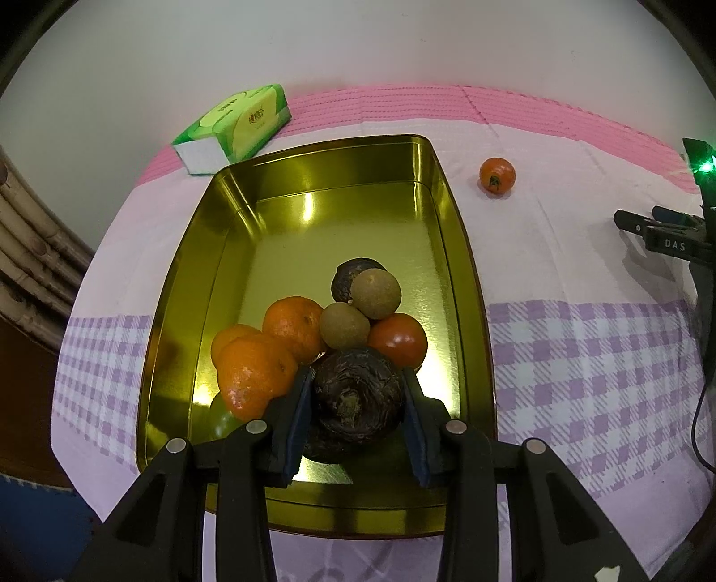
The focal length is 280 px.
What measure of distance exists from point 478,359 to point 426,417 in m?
0.049

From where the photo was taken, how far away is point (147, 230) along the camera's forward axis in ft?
0.850

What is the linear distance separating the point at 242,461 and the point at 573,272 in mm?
225

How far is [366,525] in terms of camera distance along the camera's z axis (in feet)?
0.367

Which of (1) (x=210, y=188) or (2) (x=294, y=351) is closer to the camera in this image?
(2) (x=294, y=351)

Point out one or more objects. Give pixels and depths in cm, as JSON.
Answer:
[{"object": "gold rectangular tin", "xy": [233, 251], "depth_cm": 20.8}, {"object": "dark wrinkled round fruit", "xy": [355, 400], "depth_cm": 9.7}]

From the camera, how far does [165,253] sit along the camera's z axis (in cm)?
23.0

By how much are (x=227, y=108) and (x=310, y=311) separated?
0.946ft

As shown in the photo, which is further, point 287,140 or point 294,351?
point 287,140

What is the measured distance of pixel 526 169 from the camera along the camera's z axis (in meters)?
0.213

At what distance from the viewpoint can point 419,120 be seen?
0.270 metres

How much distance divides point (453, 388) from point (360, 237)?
0.120 metres

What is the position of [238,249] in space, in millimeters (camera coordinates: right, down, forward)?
(-96, -45, 208)

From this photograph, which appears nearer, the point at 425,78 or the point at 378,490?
the point at 378,490

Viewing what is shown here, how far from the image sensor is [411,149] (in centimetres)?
18.1

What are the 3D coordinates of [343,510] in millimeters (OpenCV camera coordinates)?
(-7, 110, 118)

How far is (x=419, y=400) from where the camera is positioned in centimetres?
8.9

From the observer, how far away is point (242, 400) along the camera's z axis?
0.100 meters
